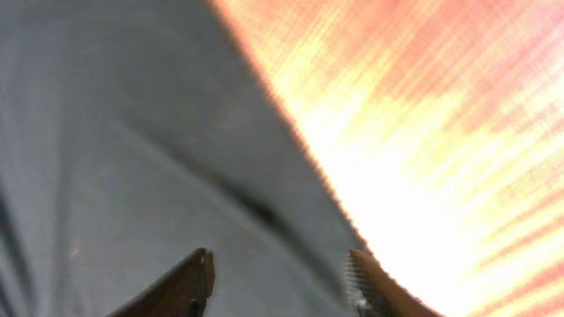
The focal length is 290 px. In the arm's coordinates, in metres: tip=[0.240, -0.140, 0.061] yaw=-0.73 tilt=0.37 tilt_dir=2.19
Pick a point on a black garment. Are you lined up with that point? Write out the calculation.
Black garment: at (145, 135)
Spot straight below the gripper: (327, 177)
Gap right in the picture ~ -0.135 m
Gap up in the picture ~ 0.010 m
Picture right, in the arm's axes = (cos(yaw), sin(yaw)) = (cos(-0.73), sin(-0.73)) = (0.745, -0.667)
Picture up, in the arm's axes = (-sin(yaw), cos(yaw)) = (0.667, 0.745)
Move = gap right * picture right + gap up * picture up = -0.135 * (0.745, -0.667) + 0.010 * (0.667, 0.745) = (-0.094, 0.097) m
Goal = tip + move = (0.240, -0.140) + (-0.094, 0.097) = (0.146, -0.043) m
Distance to move = sqrt((-0.094)**2 + 0.097**2) = 0.135 m
Lined up (within 0.02 m)? 0.135 >= 0.02, so no
